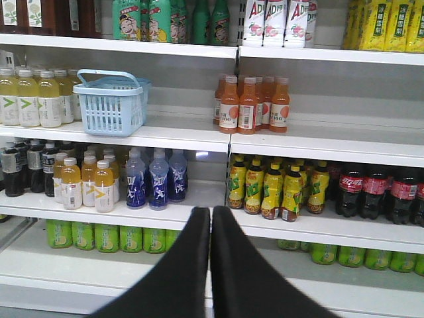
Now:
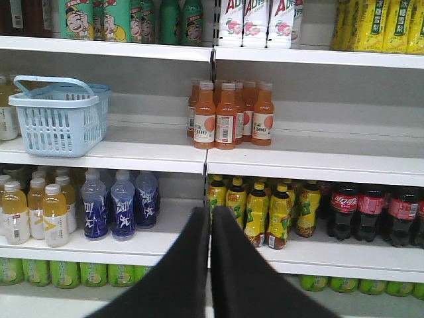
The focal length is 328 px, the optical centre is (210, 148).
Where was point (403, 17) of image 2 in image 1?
[402, 21]
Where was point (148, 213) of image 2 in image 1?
[179, 189]
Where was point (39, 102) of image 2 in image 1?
[97, 90]
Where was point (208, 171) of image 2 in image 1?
[232, 151]
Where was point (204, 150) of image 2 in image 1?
[228, 135]
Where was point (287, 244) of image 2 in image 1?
[298, 217]
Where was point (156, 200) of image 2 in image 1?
[185, 179]
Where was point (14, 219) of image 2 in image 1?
[71, 188]
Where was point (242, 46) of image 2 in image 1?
[262, 45]
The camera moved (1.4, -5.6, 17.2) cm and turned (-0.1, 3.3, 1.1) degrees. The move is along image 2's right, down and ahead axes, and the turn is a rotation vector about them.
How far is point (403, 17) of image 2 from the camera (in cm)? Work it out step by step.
Same point in image 1: (402, 21)
Lens distortion: small
With the camera's turn undone = (402, 21) rotated by (0.1, -3.3, -1.1) degrees = (375, 21)
Parallax in x = 375 - 403 = -28 px
Pixels from centre = 375 - 210 = 165 px
Depth = (focal length * move right - pixels from centre * move ahead) / parallax = (328 * 1.4 - 165 * 17.2) / (-28) = (459.2 - 2838) / (-28) = -2378.8 / (-28) = 85.0 cm
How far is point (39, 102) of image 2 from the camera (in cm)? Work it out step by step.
Same point in image 1: (97, 90)
Lens distortion: small
With the camera's turn undone = (97, 90) rotated by (0.1, -3.3, -1.1) degrees = (74, 91)
Parallax in x = 74 - 39 = 35 px
Pixels from centre = 74 - 210 = -136 px
Depth = (focal length * move right - pixels from centre * move ahead) / parallax = (328 * 1.4 - (-136) * 17.2) / 35 = (459.2 - (-2339.2)) / 35 = 2798.4 / 35 = 80.0 cm
